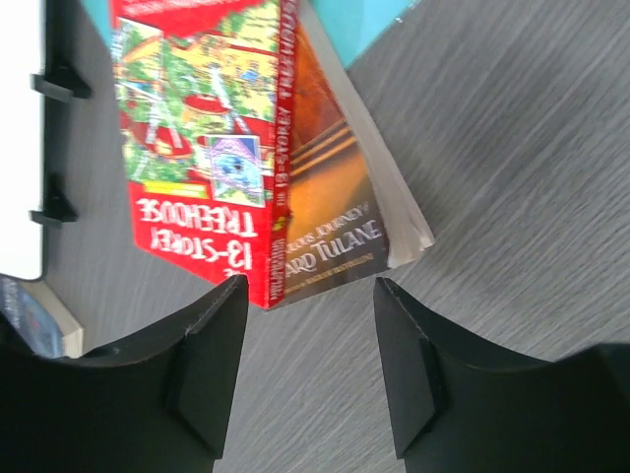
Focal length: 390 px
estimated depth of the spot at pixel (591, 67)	14 centimeters
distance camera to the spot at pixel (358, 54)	19 centimeters
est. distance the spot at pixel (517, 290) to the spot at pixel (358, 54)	14 centimeters
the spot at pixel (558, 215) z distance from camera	16 centimeters
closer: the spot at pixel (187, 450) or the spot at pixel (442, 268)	The spot at pixel (187, 450)
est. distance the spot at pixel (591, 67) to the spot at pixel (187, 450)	18 centimeters
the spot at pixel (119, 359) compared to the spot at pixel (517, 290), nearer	The spot at pixel (119, 359)
